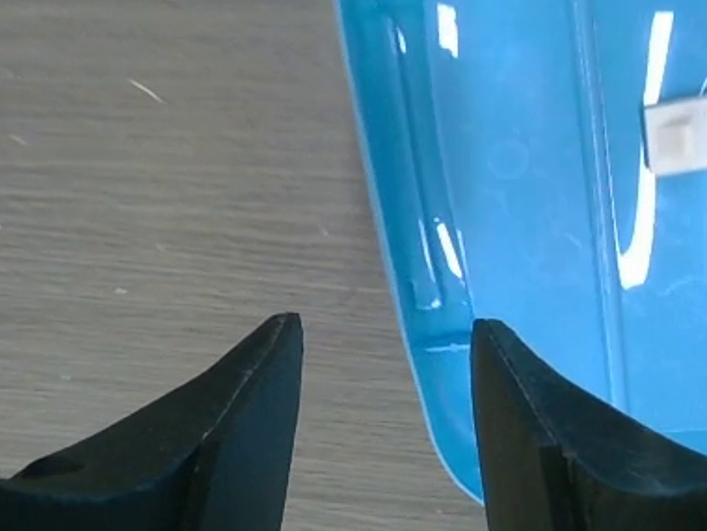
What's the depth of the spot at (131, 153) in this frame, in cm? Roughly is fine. 24 cm
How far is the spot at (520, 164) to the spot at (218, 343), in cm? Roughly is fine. 12 cm
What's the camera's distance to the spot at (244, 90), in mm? 225 mm
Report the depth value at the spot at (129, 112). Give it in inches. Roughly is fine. 9 in
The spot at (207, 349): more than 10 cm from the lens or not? yes
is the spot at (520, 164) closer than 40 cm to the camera yes
